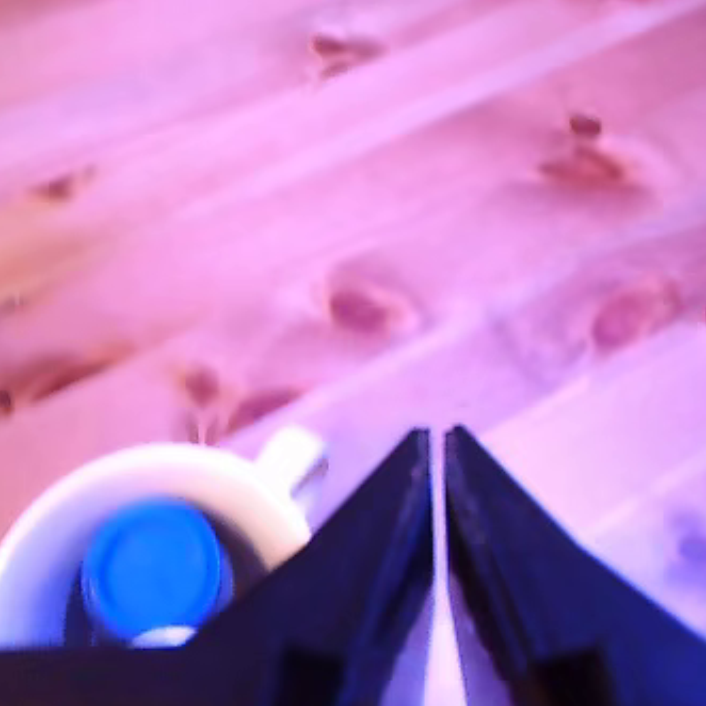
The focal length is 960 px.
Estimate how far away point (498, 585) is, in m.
0.086
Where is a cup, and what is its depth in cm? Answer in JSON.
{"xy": [60, 508], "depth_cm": 25.2}
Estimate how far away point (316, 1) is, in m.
0.493
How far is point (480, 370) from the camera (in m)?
0.377
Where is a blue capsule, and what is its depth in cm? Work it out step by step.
Location: (150, 568)
Endpoints: (82, 586), (227, 551)
Span in the image = sqrt((227 - 82)^2 + (586 - 551)^2) = 149 px
Actual span: about 3.8 cm
Distance = focal length * actual span / span in the image = 960 * 3.8 / 149 = 24.5 cm
